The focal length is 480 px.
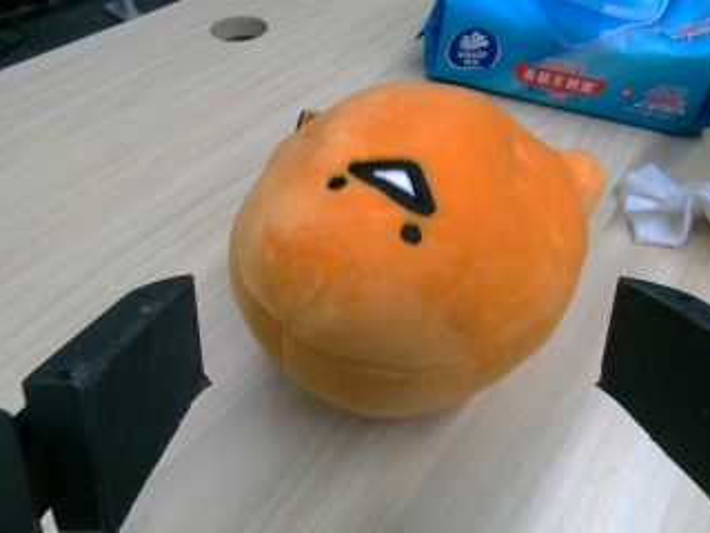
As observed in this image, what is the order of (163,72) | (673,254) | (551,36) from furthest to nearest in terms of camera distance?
(163,72) → (551,36) → (673,254)

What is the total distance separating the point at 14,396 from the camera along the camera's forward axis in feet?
0.671

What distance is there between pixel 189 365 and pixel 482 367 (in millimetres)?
90

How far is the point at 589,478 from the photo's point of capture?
0.186 meters

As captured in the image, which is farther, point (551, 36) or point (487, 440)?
point (551, 36)

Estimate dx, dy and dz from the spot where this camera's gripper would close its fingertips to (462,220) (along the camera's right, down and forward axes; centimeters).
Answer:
(2.0, -2.0, 2.2)

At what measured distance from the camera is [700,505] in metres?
0.180

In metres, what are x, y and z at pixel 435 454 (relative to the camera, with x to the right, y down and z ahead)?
(0.032, 0.075, 0.191)

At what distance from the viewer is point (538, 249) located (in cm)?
14.5

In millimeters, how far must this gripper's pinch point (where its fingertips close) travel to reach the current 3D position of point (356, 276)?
20

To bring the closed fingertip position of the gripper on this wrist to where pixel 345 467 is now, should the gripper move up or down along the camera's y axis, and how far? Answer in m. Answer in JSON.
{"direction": "down", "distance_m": 0.071}

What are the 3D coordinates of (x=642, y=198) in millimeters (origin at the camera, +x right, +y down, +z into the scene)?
(164, -39, 271)

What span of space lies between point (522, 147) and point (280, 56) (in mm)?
285

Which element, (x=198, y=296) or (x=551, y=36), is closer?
(x=198, y=296)

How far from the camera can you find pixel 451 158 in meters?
0.142

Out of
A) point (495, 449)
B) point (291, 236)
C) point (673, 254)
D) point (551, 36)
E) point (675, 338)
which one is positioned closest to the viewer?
point (675, 338)

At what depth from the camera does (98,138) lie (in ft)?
1.042

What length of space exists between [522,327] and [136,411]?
4.41 inches

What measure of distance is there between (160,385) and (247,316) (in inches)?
3.04

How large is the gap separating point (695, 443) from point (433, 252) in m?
0.072

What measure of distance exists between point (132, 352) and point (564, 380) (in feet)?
0.632

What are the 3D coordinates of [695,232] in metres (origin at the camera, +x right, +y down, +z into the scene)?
(0.193, -0.020, 0.269)

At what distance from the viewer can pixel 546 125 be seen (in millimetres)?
334

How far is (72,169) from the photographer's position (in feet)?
0.975

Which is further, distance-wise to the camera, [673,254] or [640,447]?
[673,254]

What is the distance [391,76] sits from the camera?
1.212ft

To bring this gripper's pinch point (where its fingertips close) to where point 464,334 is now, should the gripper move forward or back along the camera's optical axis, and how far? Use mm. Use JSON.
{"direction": "forward", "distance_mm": 24}
